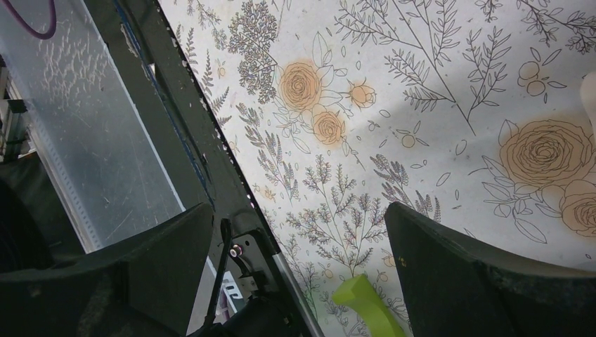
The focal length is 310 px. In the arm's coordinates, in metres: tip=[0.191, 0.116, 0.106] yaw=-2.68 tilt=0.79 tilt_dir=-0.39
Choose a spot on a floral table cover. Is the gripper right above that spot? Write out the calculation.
Floral table cover: pixel (388, 101)
Going straight down, the gripper lands at: (376, 161)
Error right in the picture ≈ 0.005 m
Error up in the picture ≈ 0.044 m
Picture right, in the arm's axes = (cos(yaw), sin(yaw)) = (cos(-2.68), sin(-2.68)) = (-0.895, -0.445)
Picture up, in the arm's axes = (-sin(yaw), cos(yaw)) = (0.445, -0.895)
Move = error right × picture right + error up × picture up = 0.005 × (-0.895, -0.445) + 0.044 × (0.445, -0.895) = (0.015, -0.042) m
New position = tip + move = (0.191, 0.116) + (0.015, -0.042) = (0.206, 0.074) m
Length of the move = √(0.015² + (-0.042)²) = 0.045 m
Lined up (within 0.02 m)? 0.045 ≥ 0.02, so no
